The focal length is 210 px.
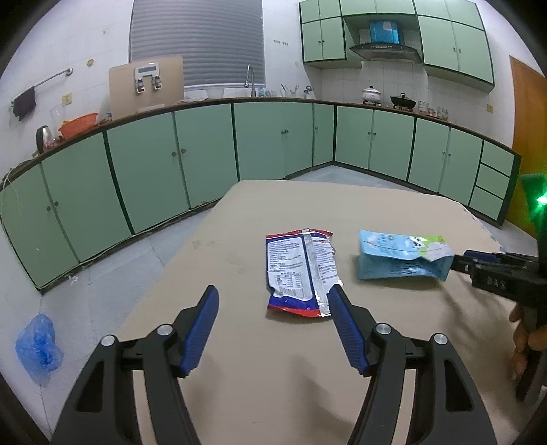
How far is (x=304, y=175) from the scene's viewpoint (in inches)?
79.59

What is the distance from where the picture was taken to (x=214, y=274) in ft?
0.73

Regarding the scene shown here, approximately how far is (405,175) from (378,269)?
2.07 meters

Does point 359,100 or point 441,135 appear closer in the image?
point 441,135

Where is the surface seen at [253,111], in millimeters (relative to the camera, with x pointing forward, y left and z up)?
(1366, 151, 898)

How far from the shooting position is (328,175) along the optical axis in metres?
2.02

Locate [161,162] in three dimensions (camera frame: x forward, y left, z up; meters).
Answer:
(1.089, 0.679, 0.424)

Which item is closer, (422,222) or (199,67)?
(422,222)

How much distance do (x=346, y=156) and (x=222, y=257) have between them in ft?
7.59

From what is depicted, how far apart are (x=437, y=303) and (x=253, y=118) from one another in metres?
1.57

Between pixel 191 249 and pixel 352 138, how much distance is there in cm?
227.2

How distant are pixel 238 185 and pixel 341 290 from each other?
0.39 meters

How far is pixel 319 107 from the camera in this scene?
1815mm

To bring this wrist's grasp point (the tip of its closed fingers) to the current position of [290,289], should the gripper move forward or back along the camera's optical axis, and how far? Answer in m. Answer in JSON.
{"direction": "forward", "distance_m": 0.063}

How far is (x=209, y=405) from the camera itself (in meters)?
0.11

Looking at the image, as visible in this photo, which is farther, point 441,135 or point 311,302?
point 441,135

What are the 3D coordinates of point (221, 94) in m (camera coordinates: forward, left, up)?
(1.196, 0.363, 0.958)

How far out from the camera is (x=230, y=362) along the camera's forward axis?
139mm

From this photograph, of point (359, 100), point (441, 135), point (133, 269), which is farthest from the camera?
point (359, 100)

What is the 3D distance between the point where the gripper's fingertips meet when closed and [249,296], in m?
0.07

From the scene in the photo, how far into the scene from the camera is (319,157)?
6.939ft

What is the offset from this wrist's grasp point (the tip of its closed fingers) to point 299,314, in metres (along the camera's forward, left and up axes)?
(0.039, -0.022, -0.035)

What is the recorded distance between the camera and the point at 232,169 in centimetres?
146.9

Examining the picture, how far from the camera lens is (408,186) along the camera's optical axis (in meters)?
1.77

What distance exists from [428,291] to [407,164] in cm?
203.9

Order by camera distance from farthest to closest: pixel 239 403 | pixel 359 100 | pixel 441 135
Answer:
pixel 359 100 > pixel 441 135 > pixel 239 403

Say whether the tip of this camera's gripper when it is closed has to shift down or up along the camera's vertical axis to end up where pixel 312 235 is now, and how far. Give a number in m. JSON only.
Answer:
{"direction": "up", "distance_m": 0.031}
